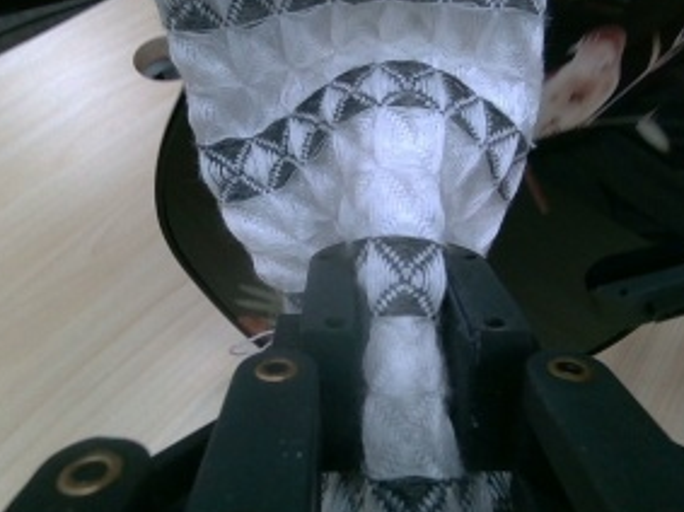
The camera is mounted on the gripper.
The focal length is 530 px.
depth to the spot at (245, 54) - 3.7in
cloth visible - true
